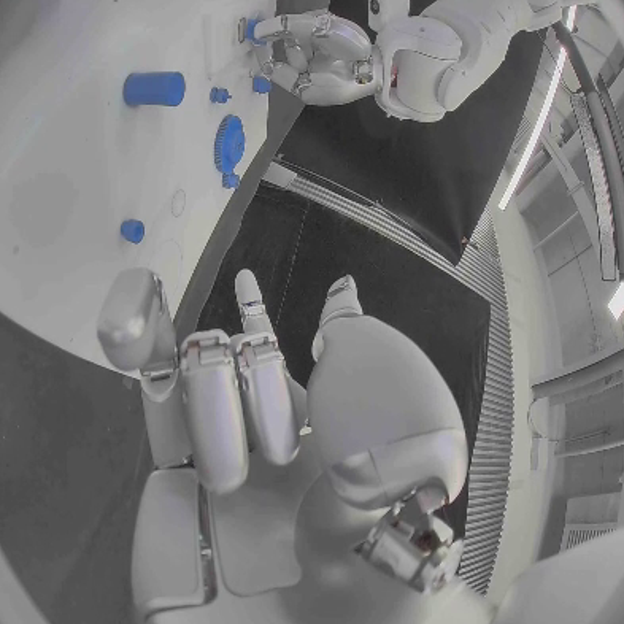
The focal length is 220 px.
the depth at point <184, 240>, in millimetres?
Looks like 225 mm.
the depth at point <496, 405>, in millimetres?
Looks like 906 mm.
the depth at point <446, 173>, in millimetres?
Looks like 892 mm.
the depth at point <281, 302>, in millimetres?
Looks like 795 mm.
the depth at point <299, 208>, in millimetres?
Looks like 873 mm.
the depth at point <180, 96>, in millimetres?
Looks like 83 mm.
